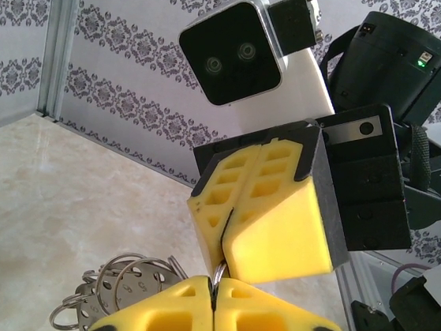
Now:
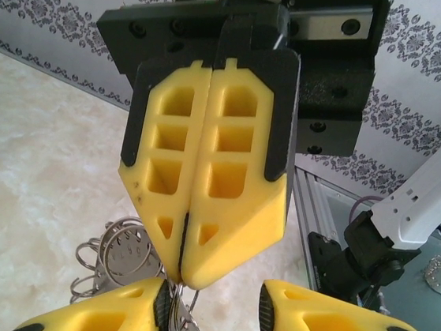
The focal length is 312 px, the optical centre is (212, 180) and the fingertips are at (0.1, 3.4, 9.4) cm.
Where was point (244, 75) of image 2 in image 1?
[283, 142]
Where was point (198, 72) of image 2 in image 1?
[252, 148]
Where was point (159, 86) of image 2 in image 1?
[225, 158]
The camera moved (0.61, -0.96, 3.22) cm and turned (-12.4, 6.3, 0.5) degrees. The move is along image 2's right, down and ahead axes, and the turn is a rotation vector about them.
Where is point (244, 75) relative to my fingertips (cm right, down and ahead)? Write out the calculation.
Same point in image 1: (283, 142)
Lens distortion: small
With the camera's turn undone = (283, 142) rotated by (12.4, -6.3, -0.5) degrees = (250, 71)
Disparity in x = 250 - 244 = 6 px, too small to triangulate
Estimated depth ≈ 9.0 cm
Right of the camera = (x - centre x) × depth / focal length = (244 - 212) × 9.0 / 312 = 0.9 cm
Down from the camera = (y - centre y) × depth / focal length = (75 - 180) × 9.0 / 312 = -3.0 cm
Offset = (right, down, depth) - fingertips = (0.9, -3.0, 9.0) - (0.1, 3.4, 9.4) = (0.8, -6.4, -0.4) cm
Between the fingers? no
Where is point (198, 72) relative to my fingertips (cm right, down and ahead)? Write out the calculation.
Same point in image 1: (252, 148)
Lens distortion: small
With the camera's turn undone = (252, 148) rotated by (12.4, -6.3, -0.5) degrees = (218, 77)
Disparity in x = 218 - 198 = 20 px
Pixels from centre = 218 - 212 = 6 px
Depth = (focal length × move right - pixels from centre × move ahead) / disparity = (312 × 0.61 - 6 × 3.22) / 20 = (190.32 - 19.32) / 20 = 171 / 20 = 8.6 cm
Right of the camera = (x - centre x) × depth / focal length = (198 - 212) × 8.6 / 312 = -0.4 cm
Down from the camera = (y - centre y) × depth / focal length = (72 - 180) × 8.6 / 312 = -3.0 cm
Offset = (right, down, depth) - fingertips = (-0.4, -3.0, 8.6) - (0.1, 3.4, 9.4) = (-0.5, -6.4, -0.8) cm
Between the fingers? no
